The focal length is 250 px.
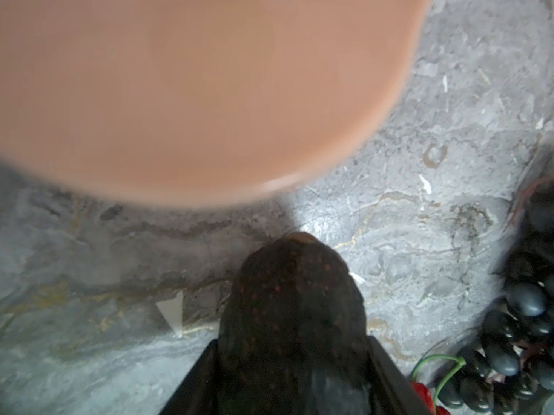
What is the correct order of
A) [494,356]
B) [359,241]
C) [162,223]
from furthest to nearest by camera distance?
1. [494,356]
2. [359,241]
3. [162,223]

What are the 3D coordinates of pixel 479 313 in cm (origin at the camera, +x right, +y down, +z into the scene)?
(14.2, 6.9, 16.8)

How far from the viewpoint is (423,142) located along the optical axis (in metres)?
0.110

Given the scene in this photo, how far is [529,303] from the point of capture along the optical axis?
13.8 centimetres

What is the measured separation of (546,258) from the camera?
13.3 cm

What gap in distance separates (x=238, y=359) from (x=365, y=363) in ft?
0.128

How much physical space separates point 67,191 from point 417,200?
0.447 ft

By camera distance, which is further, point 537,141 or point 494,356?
point 494,356

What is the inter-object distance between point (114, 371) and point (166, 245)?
5.2 centimetres

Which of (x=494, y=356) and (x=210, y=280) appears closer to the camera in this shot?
(x=210, y=280)

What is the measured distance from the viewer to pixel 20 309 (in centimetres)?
8.5

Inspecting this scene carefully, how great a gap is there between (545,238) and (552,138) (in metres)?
0.055

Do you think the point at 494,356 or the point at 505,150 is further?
the point at 494,356

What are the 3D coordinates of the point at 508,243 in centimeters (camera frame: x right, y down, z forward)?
(14.9, 2.2, 15.3)

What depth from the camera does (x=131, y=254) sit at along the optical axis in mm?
89

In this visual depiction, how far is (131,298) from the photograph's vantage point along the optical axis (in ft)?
0.307

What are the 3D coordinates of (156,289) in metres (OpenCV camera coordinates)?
(-0.043, 0.028, 0.095)

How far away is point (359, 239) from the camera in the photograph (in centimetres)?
11.6

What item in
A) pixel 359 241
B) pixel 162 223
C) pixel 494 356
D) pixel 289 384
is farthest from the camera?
pixel 494 356

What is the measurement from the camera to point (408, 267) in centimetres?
13.3

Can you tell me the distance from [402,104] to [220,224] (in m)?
0.086

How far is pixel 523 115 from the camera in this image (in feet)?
0.406

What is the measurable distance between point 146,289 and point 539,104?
204mm
